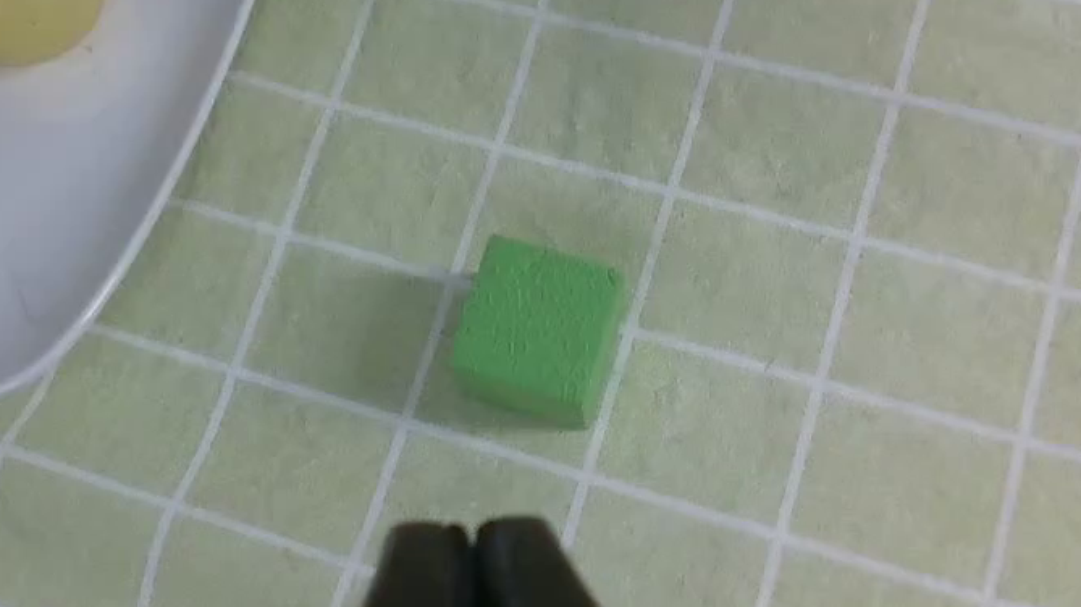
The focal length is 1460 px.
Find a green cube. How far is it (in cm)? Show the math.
Pixel: (530, 359)
Opposite edges: (516, 410), (560, 253)
Size in the image = √((560 − 516)² + (410 − 253)²) = 163 px
Real size ≈ 4.0 cm
Distance = focal length × real size / size in the image = 1460 × 4.0 / 163 = 35.8 cm
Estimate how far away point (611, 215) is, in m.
0.391
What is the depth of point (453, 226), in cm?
39.6
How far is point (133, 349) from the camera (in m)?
0.397
